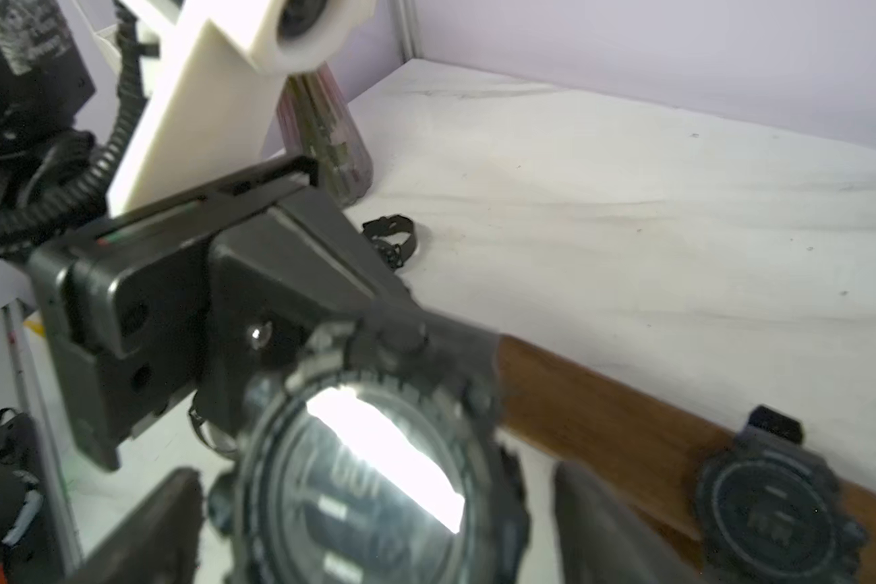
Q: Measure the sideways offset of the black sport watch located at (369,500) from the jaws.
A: left 0.1 cm
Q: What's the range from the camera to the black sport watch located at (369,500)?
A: 6.4 cm
